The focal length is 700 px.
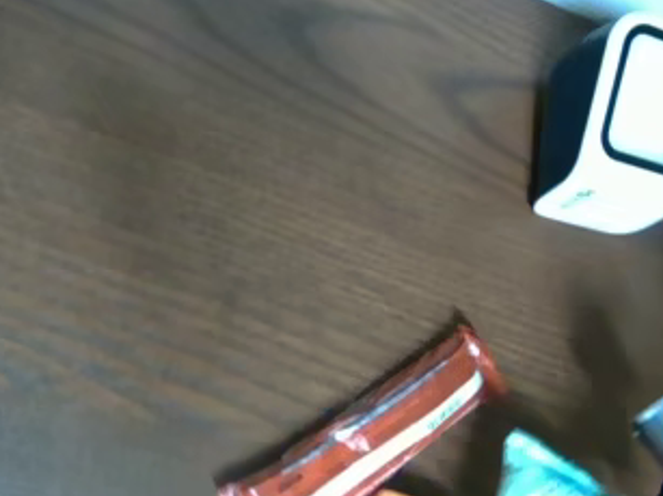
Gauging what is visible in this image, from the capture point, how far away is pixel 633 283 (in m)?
0.494

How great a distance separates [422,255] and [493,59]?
15.7cm

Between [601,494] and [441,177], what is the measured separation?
0.209 meters

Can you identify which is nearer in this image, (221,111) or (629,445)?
(221,111)

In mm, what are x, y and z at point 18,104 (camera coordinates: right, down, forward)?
(-167, -77, 370)

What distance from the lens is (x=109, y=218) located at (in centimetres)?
37.6

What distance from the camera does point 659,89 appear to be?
1.387 ft

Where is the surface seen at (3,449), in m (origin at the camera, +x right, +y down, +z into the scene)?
(-0.159, 0.098, 0.335)

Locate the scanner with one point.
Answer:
[629, 124]

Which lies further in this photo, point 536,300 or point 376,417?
point 536,300

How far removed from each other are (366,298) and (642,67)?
214mm

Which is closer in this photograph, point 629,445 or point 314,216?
point 314,216

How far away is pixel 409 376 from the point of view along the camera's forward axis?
1.333 feet

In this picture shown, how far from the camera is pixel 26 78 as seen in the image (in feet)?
1.230

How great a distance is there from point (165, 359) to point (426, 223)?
18.2 cm

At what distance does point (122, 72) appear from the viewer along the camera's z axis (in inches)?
15.52

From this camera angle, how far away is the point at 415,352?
1.396 feet

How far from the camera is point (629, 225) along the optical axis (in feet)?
1.536
